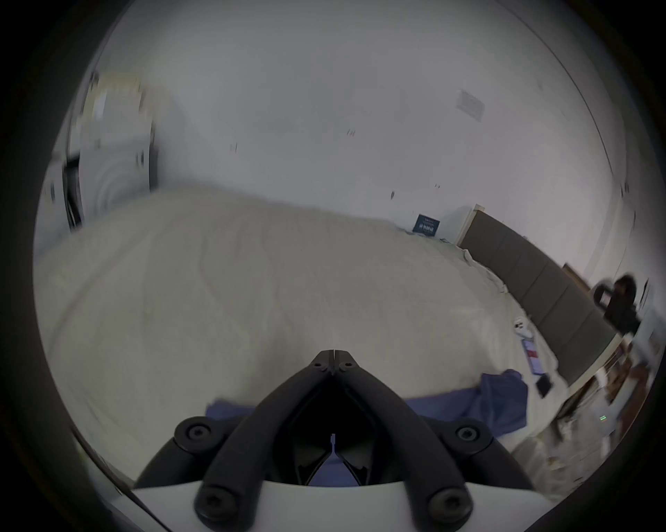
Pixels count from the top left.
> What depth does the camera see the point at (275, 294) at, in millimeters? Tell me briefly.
The camera sees the point at (275, 294) at a depth of 409 mm.
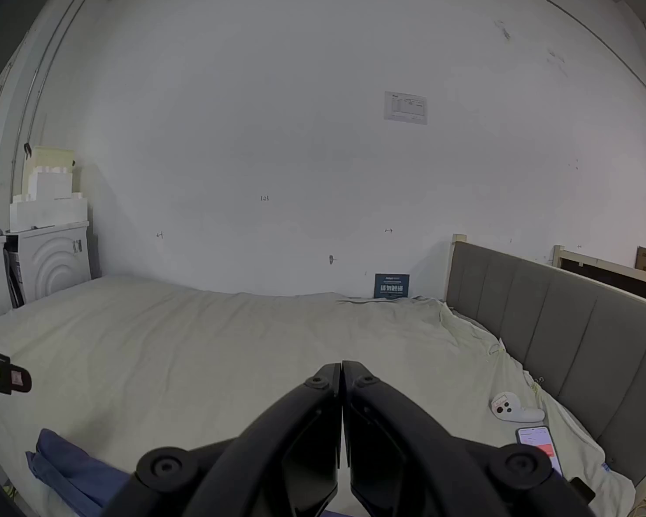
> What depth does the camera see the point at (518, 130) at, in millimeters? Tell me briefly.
The camera sees the point at (518, 130) at a depth of 1008 mm.
